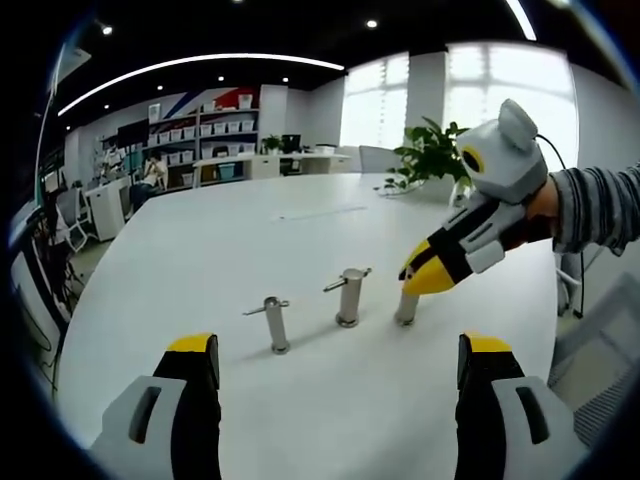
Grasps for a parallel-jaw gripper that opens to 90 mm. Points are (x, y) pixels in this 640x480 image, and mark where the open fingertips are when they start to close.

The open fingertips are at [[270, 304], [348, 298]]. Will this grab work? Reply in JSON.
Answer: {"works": false, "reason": "finger_hits_object"}

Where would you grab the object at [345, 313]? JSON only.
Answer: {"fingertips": [[303, 302], [379, 298]]}

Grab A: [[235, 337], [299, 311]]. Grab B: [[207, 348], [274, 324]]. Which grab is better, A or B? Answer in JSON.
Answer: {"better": "A", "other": "finger_hits_object"}

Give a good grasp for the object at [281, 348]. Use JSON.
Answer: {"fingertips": [[223, 334], [316, 320]]}

